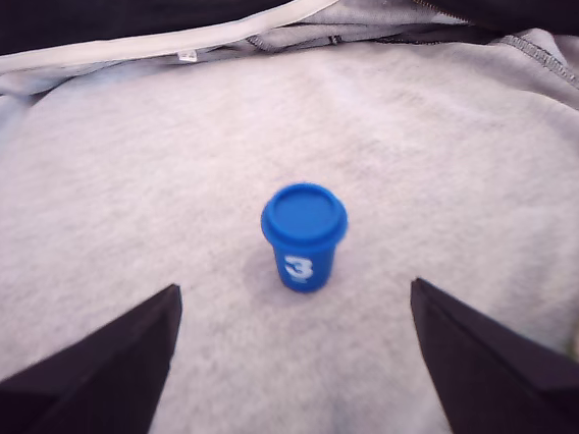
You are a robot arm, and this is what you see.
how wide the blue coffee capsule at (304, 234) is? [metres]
0.032 metres
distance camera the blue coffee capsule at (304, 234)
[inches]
6.9 inches
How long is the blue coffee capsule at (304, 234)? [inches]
1.8 inches
